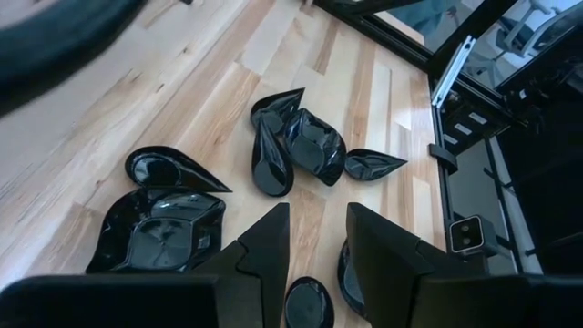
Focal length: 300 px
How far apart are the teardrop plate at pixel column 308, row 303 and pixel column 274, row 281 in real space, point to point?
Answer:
217 mm
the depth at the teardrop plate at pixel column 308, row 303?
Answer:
267 mm
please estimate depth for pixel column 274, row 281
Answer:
73 mm
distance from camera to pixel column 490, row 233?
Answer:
354 mm
